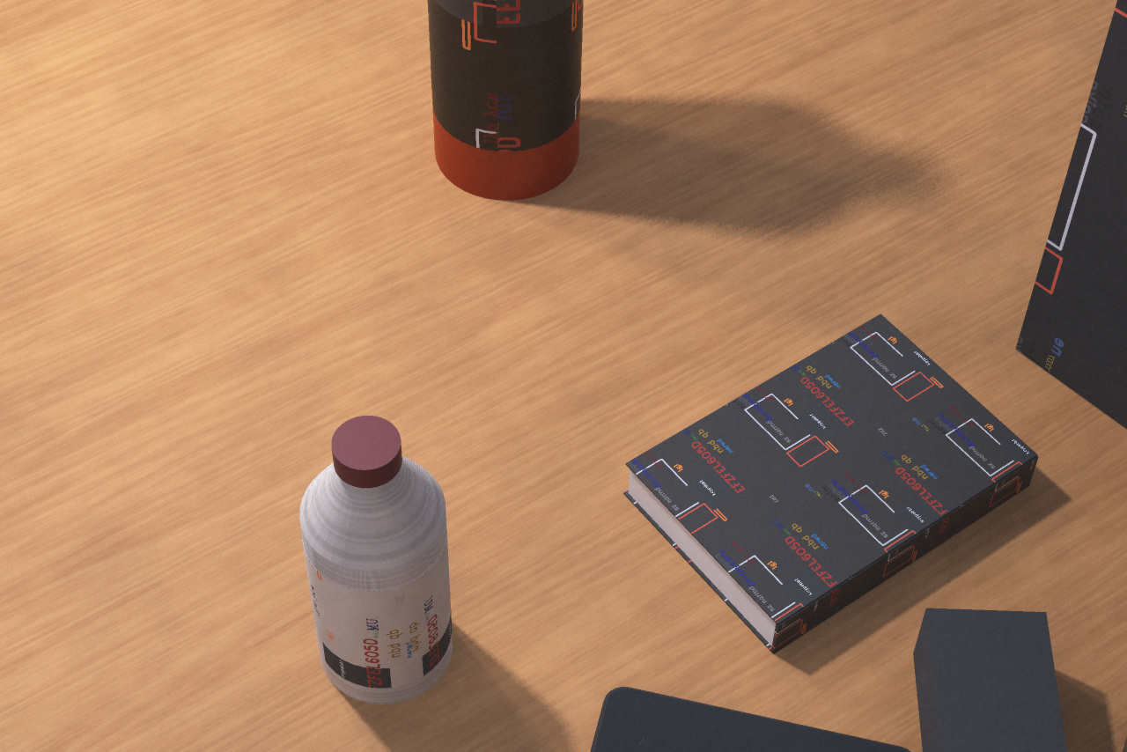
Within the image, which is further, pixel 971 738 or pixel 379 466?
pixel 971 738

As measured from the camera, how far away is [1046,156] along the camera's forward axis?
3.983 feet

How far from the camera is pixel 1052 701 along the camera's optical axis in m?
0.92

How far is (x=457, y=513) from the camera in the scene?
3.391ft

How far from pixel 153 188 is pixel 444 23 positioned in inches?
8.47

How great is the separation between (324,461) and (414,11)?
1.220ft

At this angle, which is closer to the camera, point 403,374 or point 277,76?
point 403,374

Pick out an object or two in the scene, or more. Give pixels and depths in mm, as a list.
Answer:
- book (828,480): 1018 mm

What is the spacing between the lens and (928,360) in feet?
3.52

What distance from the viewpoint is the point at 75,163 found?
119.6 centimetres

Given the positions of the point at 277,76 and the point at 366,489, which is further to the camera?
the point at 277,76

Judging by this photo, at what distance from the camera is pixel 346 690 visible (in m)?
0.96

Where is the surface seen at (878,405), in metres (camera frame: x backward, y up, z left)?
(-1.051, -0.016, -0.167)

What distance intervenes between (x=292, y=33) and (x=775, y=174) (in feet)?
1.07

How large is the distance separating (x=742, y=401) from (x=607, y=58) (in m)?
0.31

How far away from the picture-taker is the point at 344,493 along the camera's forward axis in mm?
864

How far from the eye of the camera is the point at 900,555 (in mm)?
1000

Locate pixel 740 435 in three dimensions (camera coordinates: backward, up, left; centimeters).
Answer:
(-103.6, -3.1, -9.3)
